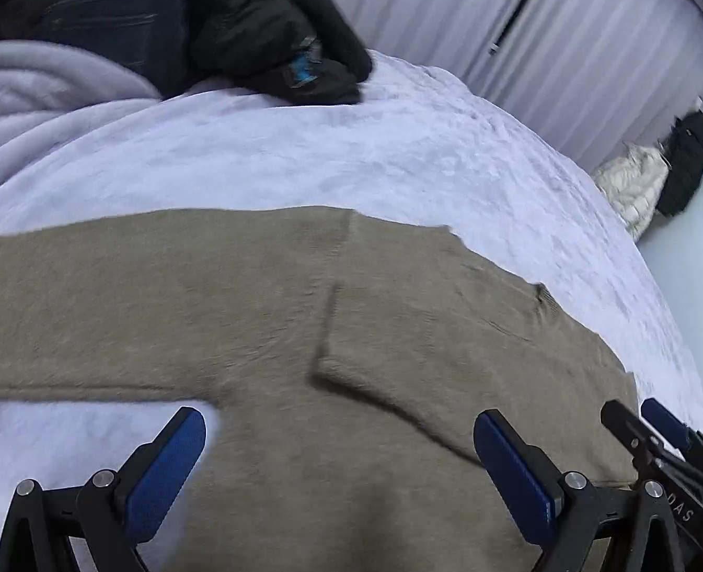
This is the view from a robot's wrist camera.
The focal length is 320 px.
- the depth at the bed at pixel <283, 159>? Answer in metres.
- 0.305 meters.
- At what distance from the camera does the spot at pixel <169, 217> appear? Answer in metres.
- 0.193 meters.
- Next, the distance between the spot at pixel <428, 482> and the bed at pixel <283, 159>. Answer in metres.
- 0.304 meters.
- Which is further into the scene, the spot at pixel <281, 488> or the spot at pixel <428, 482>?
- The spot at pixel <428, 482>.
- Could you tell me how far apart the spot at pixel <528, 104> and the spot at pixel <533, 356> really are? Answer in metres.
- 1.641 meters.
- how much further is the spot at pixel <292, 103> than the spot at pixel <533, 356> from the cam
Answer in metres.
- 0.172 meters.
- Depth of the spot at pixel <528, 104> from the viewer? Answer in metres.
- 1.292 meters.
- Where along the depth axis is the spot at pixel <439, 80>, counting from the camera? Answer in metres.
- 0.984 meters.
